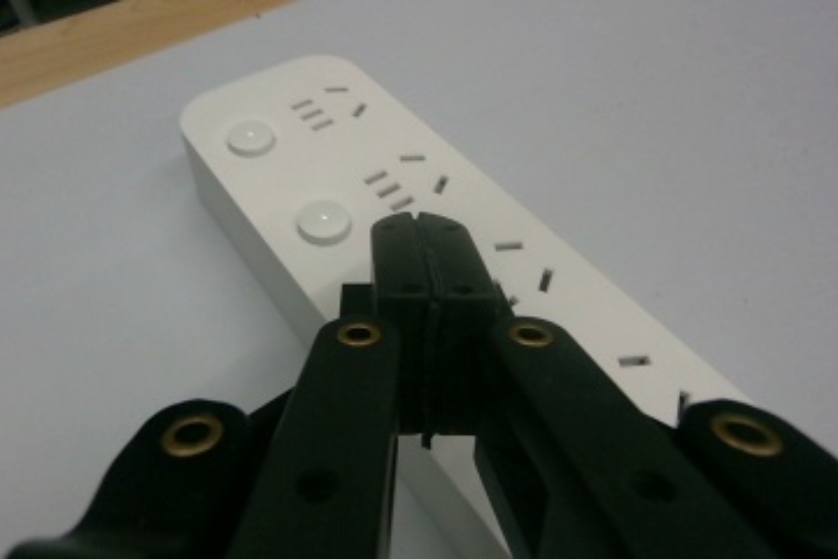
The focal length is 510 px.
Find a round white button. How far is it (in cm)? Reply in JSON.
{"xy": [324, 222], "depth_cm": 13.7}
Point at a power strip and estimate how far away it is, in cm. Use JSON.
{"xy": [378, 152], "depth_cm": 15.6}
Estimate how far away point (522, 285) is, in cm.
13.0
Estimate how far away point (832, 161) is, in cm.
21.0
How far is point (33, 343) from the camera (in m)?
0.152
